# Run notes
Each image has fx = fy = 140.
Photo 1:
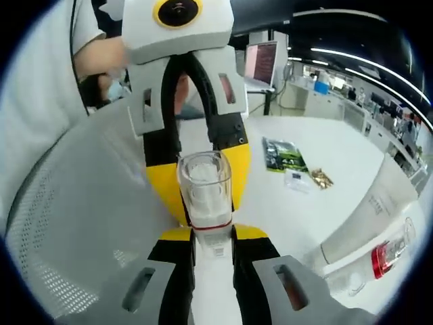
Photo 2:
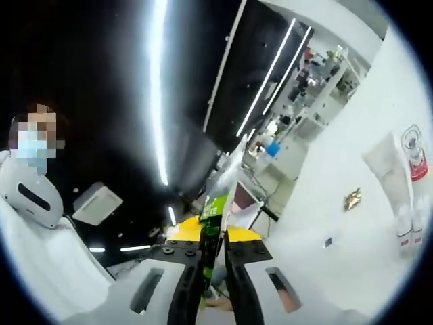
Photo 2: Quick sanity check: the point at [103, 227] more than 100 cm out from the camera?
Yes.
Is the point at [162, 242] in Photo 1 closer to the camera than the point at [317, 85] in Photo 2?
Yes.
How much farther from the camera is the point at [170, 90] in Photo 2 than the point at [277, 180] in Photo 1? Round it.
186 cm.
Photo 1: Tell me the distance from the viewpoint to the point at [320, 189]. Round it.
Around 26 cm.
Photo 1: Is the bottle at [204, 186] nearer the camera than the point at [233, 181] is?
Yes.
